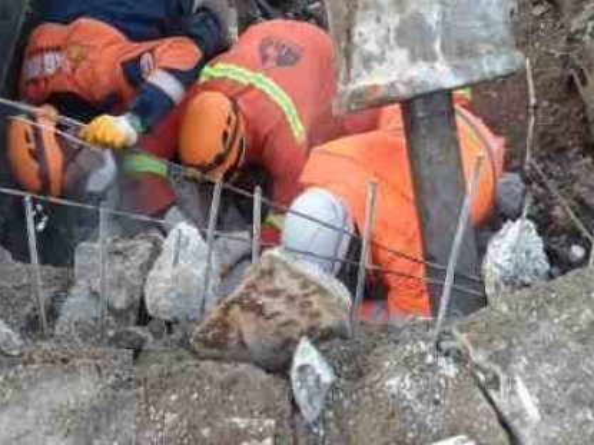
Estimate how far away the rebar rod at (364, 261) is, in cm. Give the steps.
Edges: (368, 180), (360, 322)
Physical size ≈ 32.2 cm
Apparent size = √((368 - 360)² + (322 - 180)²) = 142 px
Focal length ≈ 1400 px
Distance = focal length × physical size / apparent size = 1400 × 32.2 / 142 = 317.5 cm
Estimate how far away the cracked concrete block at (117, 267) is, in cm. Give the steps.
Edges: (74, 252), (159, 252)
Physical size ≈ 22.1 cm
Apparent size = 159 - 74 = 85 px
Distance = focal length × physical size / apparent size = 1400 × 22.1 / 85 = 364.0 cm
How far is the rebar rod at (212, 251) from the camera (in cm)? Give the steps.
Edges: (217, 179), (211, 309)
Physical size ≈ 30.3 cm
Apparent size = √((217 - 211)² + (309 - 179)²) = 130 px
Distance = focal length × physical size / apparent size = 1400 × 30.3 / 130 = 326.3 cm
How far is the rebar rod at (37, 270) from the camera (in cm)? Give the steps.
Edges: (28, 195), (42, 330)
Physical size ≈ 32.6 cm
Apparent size = √((42 - 28)² + (330 - 195)²) = 136 px
Distance = focal length × physical size / apparent size = 1400 × 32.6 / 136 = 335.6 cm
